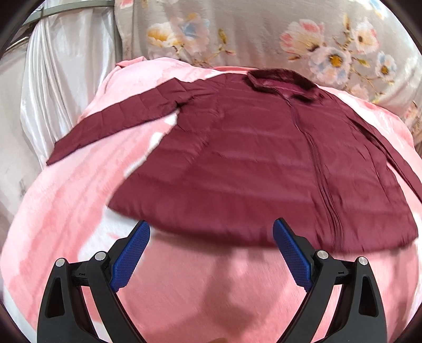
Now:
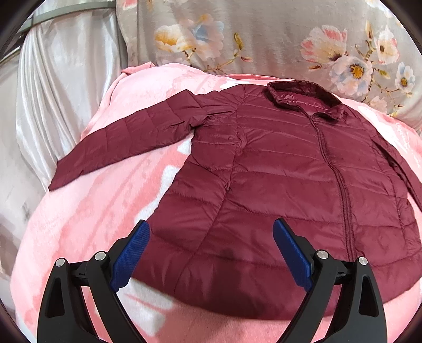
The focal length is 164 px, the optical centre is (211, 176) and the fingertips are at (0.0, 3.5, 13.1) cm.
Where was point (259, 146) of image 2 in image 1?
[237, 118]
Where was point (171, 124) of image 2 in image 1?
[160, 103]
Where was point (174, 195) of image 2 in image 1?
[159, 151]
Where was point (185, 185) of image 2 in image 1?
[169, 143]
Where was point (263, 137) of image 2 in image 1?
[240, 111]
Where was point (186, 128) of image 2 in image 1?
[172, 105]
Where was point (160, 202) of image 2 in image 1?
[148, 157]
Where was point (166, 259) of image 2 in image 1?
[147, 192]
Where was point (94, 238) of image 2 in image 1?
[86, 192]
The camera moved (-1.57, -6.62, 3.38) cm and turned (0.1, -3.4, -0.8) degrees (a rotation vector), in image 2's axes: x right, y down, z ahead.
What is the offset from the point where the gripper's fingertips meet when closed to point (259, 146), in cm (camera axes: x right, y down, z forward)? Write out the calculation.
In image 1: (237, 118)
Lens distortion: too large to triangulate
Estimated depth ≈ 26.8 cm
Right of the camera ≈ 8.2 cm
Down from the camera ≈ -5.1 cm
Offset = (right, down, depth) − fingertips = (8.2, -5.1, 26.8) − (0.0, 3.5, 13.1) = (8.2, -8.6, 13.7) cm
Between the fingers? no
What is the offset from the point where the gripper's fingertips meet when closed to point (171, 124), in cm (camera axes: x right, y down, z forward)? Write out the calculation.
In image 1: (160, 103)
Lens distortion: too large to triangulate
Estimated depth ≈ 33.3 cm
Right of the camera ≈ -8.8 cm
Down from the camera ≈ -11.4 cm
Offset = (right, down, depth) − fingertips = (-8.8, -11.4, 33.3) − (0.0, 3.5, 13.1) = (-8.8, -14.9, 20.2) cm
Between the fingers? no
